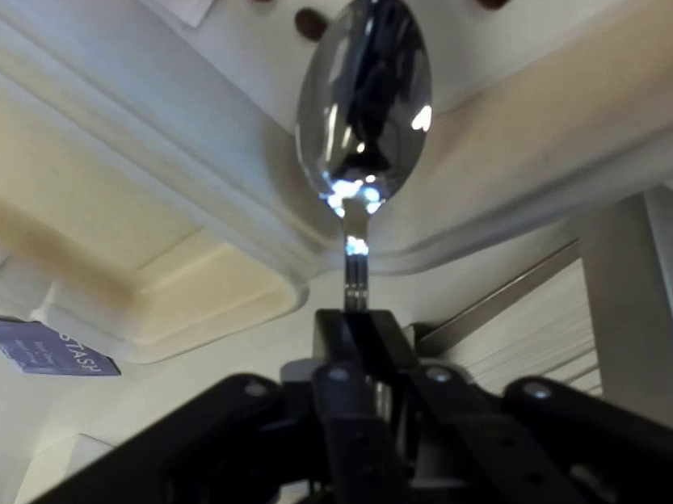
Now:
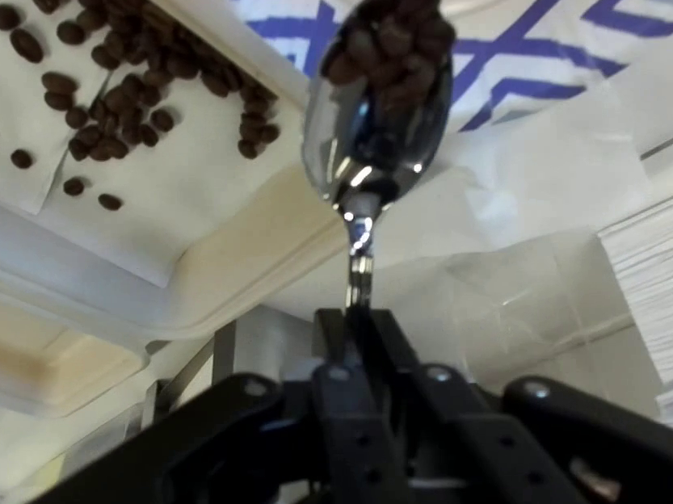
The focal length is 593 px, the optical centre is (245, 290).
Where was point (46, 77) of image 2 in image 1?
out of view
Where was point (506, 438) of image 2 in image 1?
on the gripper
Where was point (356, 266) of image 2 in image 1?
moved
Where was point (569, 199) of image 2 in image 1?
out of view
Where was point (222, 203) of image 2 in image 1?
out of view
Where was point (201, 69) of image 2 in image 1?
out of view
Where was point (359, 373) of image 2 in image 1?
on the gripper
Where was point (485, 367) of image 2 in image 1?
out of view
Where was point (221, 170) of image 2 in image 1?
out of view
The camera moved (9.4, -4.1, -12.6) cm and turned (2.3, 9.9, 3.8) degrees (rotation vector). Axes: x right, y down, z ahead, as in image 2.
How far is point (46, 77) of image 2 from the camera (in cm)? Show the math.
Match in image 1: out of view, so can't triangulate
Estimated depth: about 22.1 cm
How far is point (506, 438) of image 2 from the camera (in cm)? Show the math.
Match in image 1: it moves with the camera, so can't triangulate
Estimated depth: about 9.7 cm
